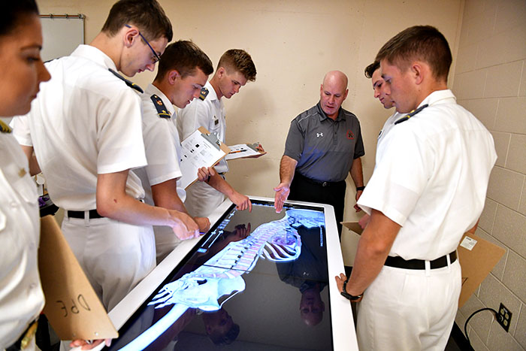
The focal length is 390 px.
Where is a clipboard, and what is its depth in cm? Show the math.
Location: (68, 290)
Opposite edges: (41, 218), (89, 338)
Size in the image = √((89 − 41)² + (338 − 218)²) = 129 px
Actual size ≈ 27.5 cm
Distance = focal length × actual size / size in the image = 390 × 27.5 / 129 = 83.1 cm
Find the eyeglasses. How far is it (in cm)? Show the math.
Location: (149, 46)
Opposite edges: (127, 24), (158, 59)
Size in the image = √((158 − 127)² + (59 − 24)²) = 47 px
Actual size ≈ 16.2 cm
Distance = focal length × actual size / size in the image = 390 × 16.2 / 47 = 134.4 cm
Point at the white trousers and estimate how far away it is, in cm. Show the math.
Location: (111, 255)
Opposite edges: (64, 217), (141, 279)
Size in the image = √((141 − 64)² + (279 − 217)²) = 99 px
Actual size ≈ 31.7 cm
Distance = focal length × actual size / size in the image = 390 × 31.7 / 99 = 124.9 cm
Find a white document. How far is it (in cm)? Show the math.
Location: (199, 155)
Opposite edges: (181, 186), (212, 136)
Size in the image = √((212 − 181)² + (186 − 136)²) = 59 px
Actual size ≈ 26.3 cm
Distance = focal length × actual size / size in the image = 390 × 26.3 / 59 = 173.8 cm
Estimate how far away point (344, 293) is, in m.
1.159
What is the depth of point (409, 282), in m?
1.186
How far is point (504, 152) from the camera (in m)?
1.873
